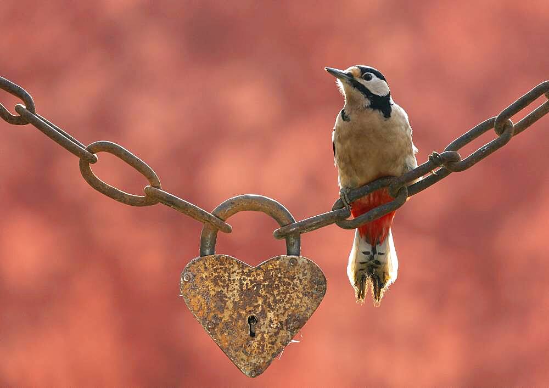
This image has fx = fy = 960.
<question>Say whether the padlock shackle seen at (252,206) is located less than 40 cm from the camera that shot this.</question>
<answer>no</answer>
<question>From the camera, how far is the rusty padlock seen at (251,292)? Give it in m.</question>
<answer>around 0.762 m</answer>
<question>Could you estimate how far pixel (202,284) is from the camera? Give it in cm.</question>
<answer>around 75.9 cm</answer>
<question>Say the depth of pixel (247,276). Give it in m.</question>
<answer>around 0.763 m</answer>
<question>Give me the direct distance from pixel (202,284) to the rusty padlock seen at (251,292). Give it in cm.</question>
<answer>around 3.9 cm</answer>
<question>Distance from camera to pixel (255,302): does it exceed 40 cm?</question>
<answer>yes</answer>
